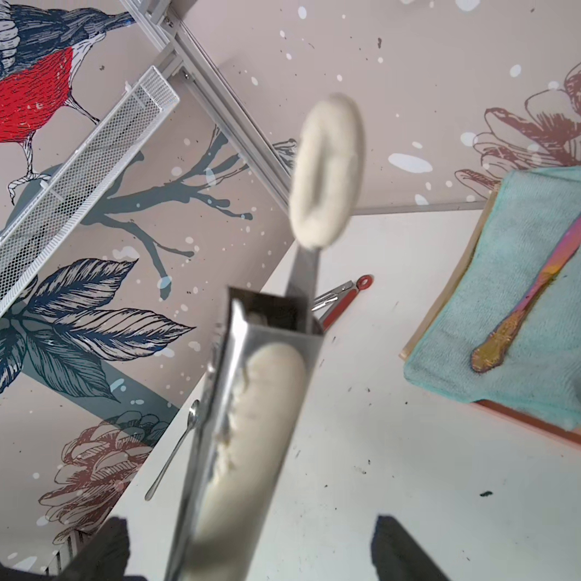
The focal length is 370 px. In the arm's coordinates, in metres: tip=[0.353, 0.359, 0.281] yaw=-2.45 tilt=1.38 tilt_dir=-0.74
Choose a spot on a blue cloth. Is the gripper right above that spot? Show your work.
Blue cloth: pixel (570, 345)
Where the gripper would land: (248, 534)
Offset right in the image ≈ 0.145 m
Offset up in the image ≈ 0.181 m
Image right, in the arm's axes = (cos(yaw), sin(yaw)) = (cos(-2.45), sin(-2.45)) = (-0.770, -0.638)
Image up, in the arm's axes = (-sin(yaw), cos(yaw)) = (0.638, -0.770)
Move = offset right × image right + offset up × image up = 0.145 × (-0.770, -0.638) + 0.181 × (0.638, -0.770) = (0.004, -0.232) m
Goal = tip + move = (0.353, 0.359) + (0.004, -0.232) = (0.357, 0.127) m
Length of the move = √(0.004² + (-0.232)²) = 0.232 m
Lined up (within 0.02 m)? 0.232 ≥ 0.02, so no
